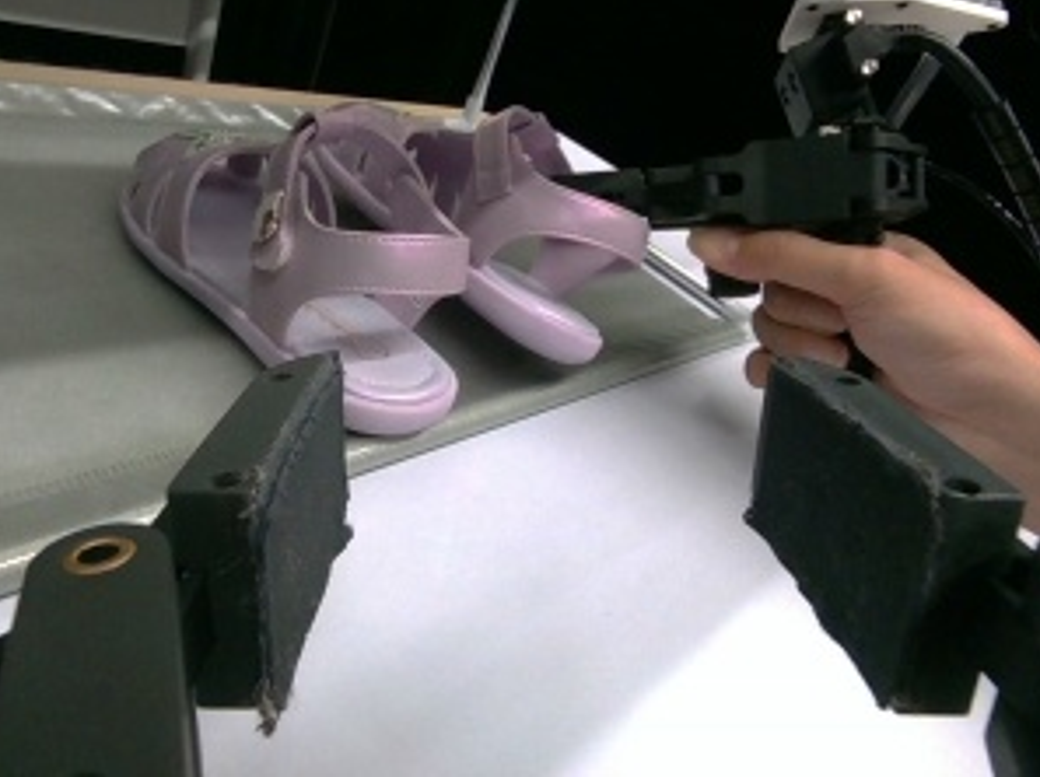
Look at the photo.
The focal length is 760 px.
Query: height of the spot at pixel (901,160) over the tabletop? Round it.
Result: Around 13 centimetres.
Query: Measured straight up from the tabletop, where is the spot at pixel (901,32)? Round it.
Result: Around 16 centimetres.
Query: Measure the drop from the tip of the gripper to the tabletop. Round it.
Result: Around 10 centimetres.
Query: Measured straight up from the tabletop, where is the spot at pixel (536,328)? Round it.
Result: Around 3 centimetres.
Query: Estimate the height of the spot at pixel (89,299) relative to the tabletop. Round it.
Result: Around 0 centimetres.
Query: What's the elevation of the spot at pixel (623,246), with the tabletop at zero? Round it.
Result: Around 7 centimetres.
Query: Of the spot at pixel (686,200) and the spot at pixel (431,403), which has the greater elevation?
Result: The spot at pixel (686,200).
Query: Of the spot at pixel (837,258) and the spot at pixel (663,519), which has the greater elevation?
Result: The spot at pixel (837,258).
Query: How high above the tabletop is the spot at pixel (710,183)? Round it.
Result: Around 9 centimetres.
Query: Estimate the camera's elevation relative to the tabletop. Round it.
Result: Around 16 centimetres.
